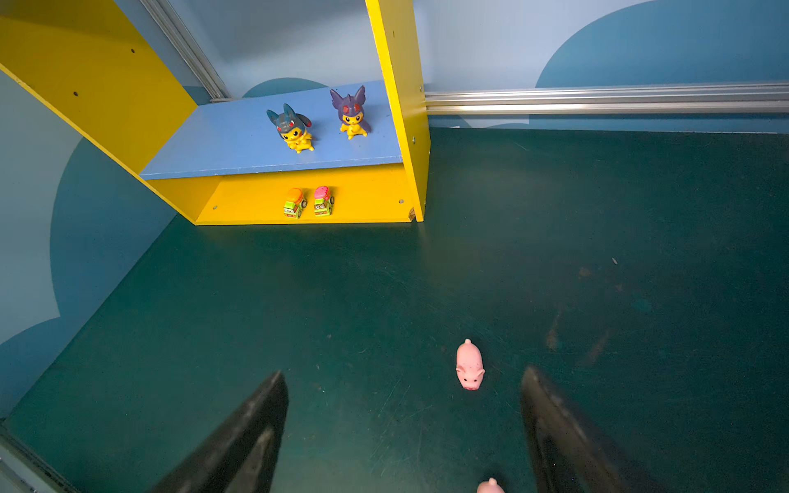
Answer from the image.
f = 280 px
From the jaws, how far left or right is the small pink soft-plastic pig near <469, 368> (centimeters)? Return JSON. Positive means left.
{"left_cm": -8.8}
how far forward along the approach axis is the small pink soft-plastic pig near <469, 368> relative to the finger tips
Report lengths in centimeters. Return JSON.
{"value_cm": 16.6}
